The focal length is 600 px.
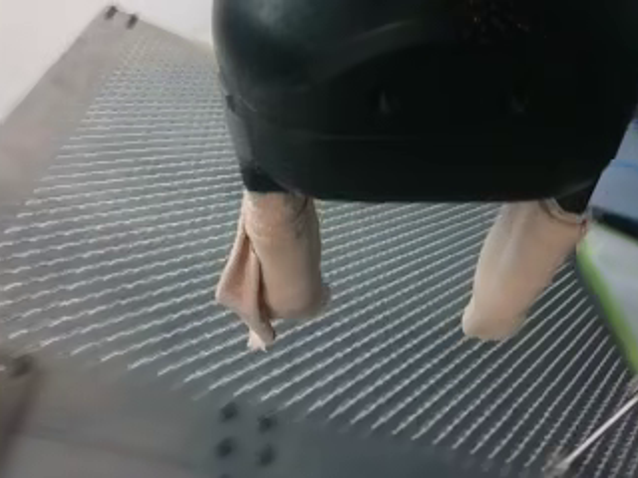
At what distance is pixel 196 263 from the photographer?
22.10 inches

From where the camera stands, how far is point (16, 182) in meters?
0.547

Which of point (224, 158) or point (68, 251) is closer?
point (68, 251)

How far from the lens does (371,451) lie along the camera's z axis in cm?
47.4

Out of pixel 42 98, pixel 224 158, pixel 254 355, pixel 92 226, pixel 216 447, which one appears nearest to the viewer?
pixel 216 447

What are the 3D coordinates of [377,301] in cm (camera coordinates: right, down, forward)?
(6.2, 6.6, 63.5)

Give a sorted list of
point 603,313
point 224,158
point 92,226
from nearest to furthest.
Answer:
point 92,226 < point 224,158 < point 603,313

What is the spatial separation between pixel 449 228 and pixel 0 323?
583 mm

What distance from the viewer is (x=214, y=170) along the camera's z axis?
0.699 metres

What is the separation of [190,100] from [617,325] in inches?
26.18

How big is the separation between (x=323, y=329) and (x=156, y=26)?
0.608 metres

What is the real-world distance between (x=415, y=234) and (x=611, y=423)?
0.343 meters

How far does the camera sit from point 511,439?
55.4cm

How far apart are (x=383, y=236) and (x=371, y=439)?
0.316 m

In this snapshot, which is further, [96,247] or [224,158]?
[224,158]

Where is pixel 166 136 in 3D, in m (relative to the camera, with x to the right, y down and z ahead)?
(-0.173, -0.117, 0.712)

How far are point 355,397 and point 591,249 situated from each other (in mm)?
693

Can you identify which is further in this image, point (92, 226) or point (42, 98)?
point (42, 98)

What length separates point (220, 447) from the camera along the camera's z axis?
422 mm

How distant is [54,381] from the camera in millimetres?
411

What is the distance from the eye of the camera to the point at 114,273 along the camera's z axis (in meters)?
0.509

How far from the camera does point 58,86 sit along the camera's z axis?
2.282 ft

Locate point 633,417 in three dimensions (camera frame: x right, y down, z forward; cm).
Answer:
(36.3, 20.7, 67.2)
